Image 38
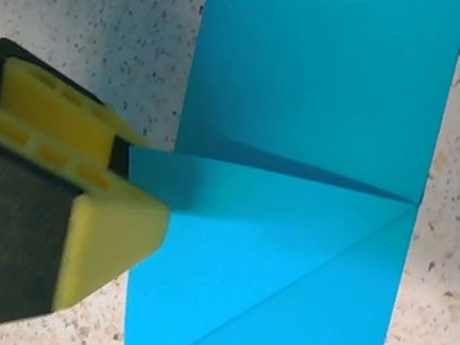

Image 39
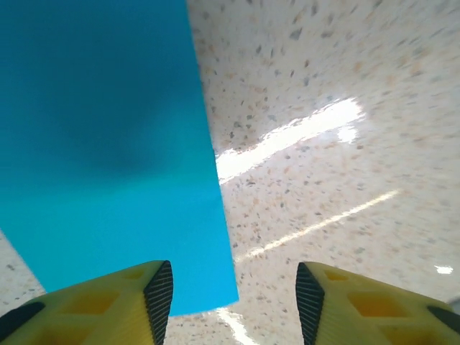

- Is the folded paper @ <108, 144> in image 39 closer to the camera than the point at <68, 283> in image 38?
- yes
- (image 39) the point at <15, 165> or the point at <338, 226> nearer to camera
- the point at <15, 165>
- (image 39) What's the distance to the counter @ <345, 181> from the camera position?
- 14.0 cm
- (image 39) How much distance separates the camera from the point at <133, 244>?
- 14.0 cm
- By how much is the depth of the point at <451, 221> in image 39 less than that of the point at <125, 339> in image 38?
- 5.8 cm
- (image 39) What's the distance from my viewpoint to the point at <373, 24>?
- 10.5 cm
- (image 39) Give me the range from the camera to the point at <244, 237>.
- 14.9 cm
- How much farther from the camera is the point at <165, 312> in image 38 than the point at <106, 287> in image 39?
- 14.4 cm
